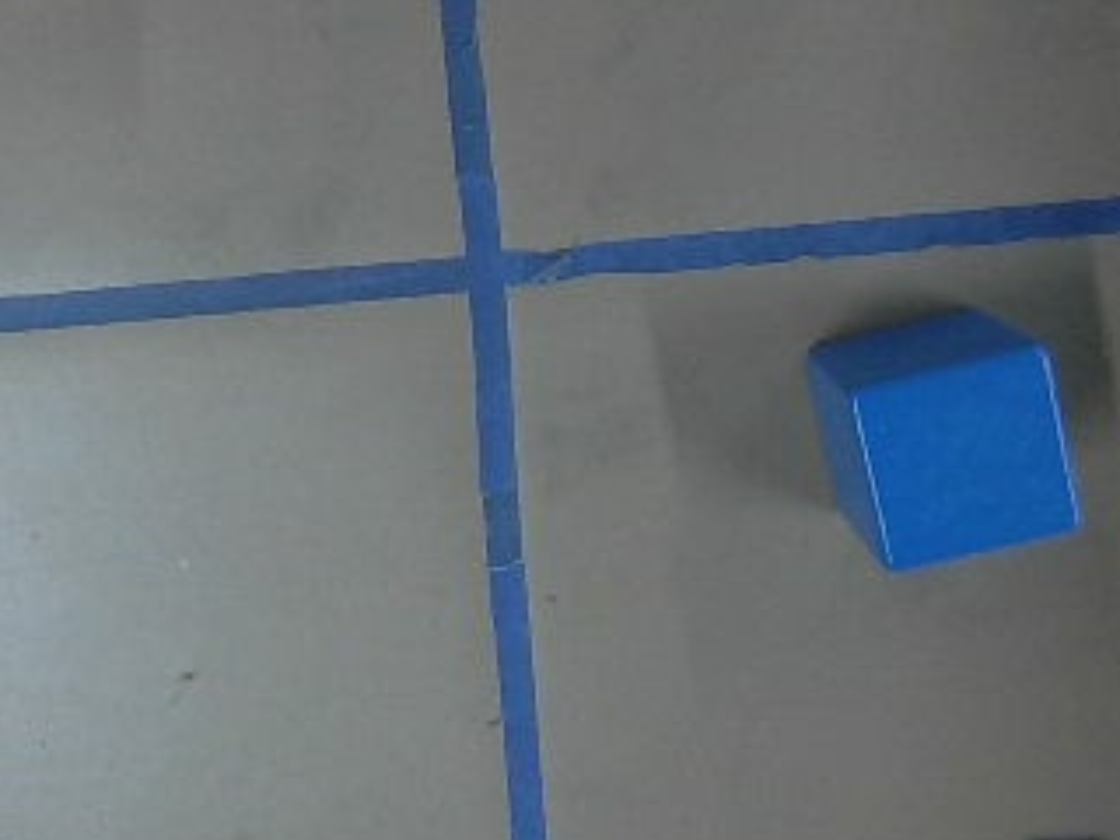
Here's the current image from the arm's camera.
Would the blue block go between two walls 3 centimeters apart? True or false? Answer: false
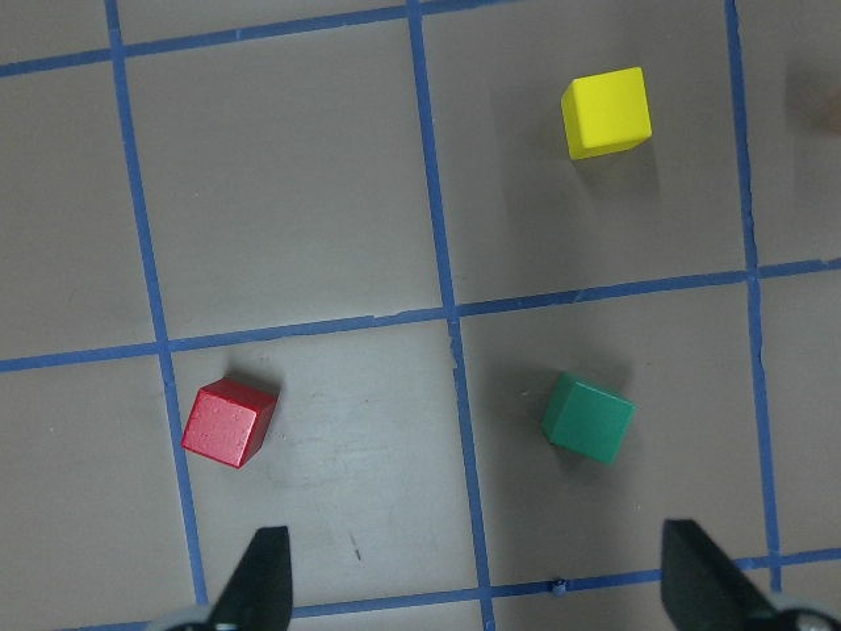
Would the red block at [226, 427] go between two walls 4 centimeters apart? True or false? Answer: false
